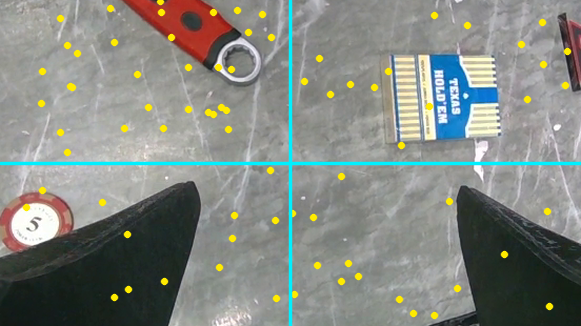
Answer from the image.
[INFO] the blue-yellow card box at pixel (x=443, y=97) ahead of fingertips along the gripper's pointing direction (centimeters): 16
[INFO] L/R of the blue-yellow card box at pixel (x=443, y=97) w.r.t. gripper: right
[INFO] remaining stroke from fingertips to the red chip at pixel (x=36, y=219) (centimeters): 6
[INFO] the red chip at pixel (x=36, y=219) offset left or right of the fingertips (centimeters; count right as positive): -19
